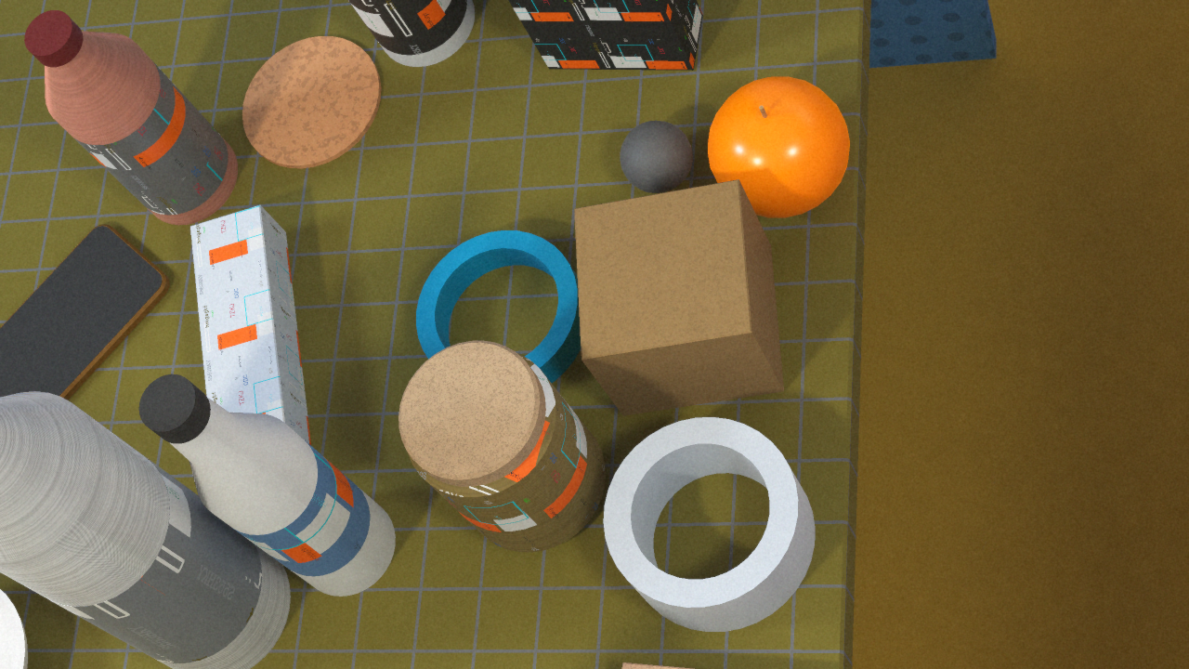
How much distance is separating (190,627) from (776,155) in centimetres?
41.0

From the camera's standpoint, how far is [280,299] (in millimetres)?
1294

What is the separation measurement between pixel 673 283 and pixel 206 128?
1.153 feet

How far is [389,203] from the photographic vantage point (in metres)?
1.328

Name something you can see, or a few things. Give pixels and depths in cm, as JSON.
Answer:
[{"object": "bottle", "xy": [274, 489], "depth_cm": 110.1}, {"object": "jar", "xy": [502, 446], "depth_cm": 110.2}]

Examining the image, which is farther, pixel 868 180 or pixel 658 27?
pixel 868 180

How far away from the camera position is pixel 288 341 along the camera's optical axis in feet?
4.221

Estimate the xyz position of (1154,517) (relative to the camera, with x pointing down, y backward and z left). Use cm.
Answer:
(14.9, -174.9, -45.7)

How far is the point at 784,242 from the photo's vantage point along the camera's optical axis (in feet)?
4.070

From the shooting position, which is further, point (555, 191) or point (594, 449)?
point (555, 191)

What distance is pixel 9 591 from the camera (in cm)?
129.4

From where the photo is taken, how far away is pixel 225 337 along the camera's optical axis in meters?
1.274

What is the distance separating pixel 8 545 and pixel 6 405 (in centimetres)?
6.7

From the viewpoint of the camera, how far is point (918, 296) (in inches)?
74.16

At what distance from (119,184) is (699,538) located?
0.471 m

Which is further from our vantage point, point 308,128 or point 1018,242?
point 1018,242

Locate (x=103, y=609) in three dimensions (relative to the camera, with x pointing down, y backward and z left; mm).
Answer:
(141, -1102, 253)

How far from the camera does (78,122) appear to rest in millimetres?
1250
